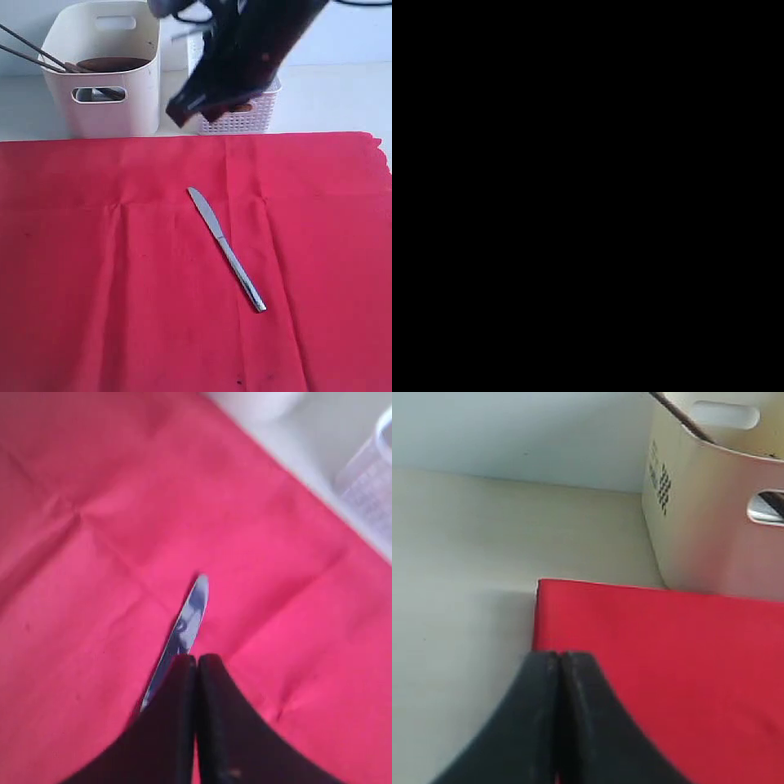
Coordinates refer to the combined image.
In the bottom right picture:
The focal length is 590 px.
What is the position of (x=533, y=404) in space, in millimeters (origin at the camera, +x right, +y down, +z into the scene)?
(-59, -201, 635)

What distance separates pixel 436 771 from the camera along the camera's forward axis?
34.4 centimetres

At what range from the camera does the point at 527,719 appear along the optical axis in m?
0.089

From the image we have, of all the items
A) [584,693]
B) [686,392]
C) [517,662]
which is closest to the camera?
[584,693]

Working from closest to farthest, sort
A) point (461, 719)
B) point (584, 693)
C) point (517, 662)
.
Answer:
point (584, 693), point (461, 719), point (517, 662)

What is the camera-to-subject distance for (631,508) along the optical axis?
0.666 meters

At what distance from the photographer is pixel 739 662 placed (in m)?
0.443

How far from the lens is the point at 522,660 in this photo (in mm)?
430

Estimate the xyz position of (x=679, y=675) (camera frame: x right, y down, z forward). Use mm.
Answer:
(63, 60, 423)

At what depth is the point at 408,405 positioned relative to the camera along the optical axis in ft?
2.066

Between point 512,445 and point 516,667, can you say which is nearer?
point 516,667

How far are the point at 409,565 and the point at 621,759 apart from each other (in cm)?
46.2

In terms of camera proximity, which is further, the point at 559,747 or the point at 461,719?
the point at 461,719

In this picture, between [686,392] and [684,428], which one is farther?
[686,392]

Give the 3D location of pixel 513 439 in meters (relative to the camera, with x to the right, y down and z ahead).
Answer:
(-0.085, -0.168, 0.659)

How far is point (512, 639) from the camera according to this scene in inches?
17.61

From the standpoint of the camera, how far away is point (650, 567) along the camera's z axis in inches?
22.18

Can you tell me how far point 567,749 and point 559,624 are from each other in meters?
0.346

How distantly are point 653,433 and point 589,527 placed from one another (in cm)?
11.6

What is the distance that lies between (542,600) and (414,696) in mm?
124

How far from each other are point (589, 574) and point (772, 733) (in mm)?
210

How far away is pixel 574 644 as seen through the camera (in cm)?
42.9

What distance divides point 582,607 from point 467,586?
104 millimetres
